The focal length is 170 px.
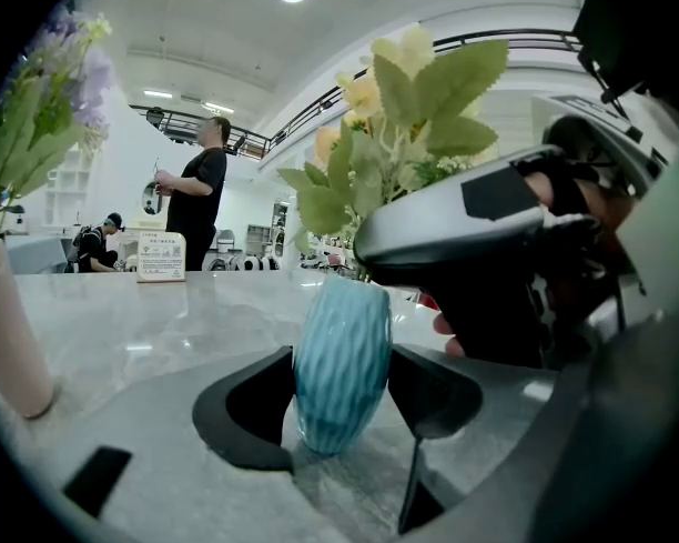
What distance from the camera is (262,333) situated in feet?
0.72

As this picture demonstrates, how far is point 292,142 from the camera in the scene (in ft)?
8.82

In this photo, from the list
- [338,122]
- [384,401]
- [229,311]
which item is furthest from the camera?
[338,122]

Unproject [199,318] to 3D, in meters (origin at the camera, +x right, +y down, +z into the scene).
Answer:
(-0.214, 0.074, 0.210)

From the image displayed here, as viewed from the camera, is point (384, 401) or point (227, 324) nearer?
point (384, 401)

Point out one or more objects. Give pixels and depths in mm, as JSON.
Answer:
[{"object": "blue vase", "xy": [341, 363], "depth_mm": 67}]

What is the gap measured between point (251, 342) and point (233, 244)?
17.234 ft

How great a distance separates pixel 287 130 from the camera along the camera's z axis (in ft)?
11.45

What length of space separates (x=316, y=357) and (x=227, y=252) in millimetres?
5772

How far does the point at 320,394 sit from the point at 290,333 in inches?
6.96

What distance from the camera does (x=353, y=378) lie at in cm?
6.8

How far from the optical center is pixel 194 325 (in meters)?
0.19

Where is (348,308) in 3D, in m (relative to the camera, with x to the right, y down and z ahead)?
(0.004, 0.016, 0.071)

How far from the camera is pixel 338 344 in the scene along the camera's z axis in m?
0.07

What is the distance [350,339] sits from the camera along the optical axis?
6.8 centimetres

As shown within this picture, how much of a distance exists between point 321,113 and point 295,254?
2.36 metres

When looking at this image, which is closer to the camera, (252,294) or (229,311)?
(229,311)

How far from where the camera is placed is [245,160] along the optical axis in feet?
12.49
